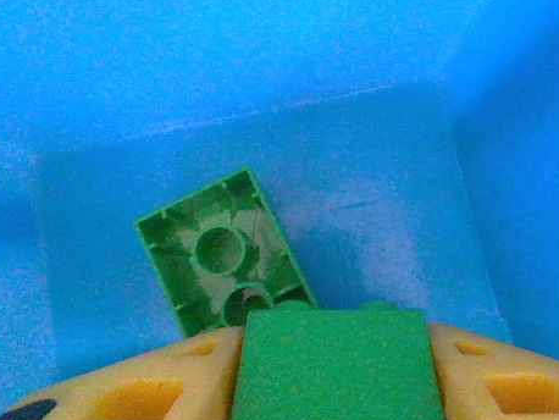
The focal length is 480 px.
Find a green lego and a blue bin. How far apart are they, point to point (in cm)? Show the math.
Green lego: pixel (220, 255), depth: about 13.1 cm
Blue bin: pixel (483, 213), depth: about 13.1 cm
Gap in the image plane: about 7.3 cm
Depth gap = 13.1 - 13.1 = 0.0 cm
Total distance = sqrt(gap in the image plane^2 + depth gap^2) = sqrt(7.3^2 + 0.0^2) = 7.3 cm
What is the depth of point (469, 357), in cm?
7.4
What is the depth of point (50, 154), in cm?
14.3
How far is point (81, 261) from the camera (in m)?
0.137
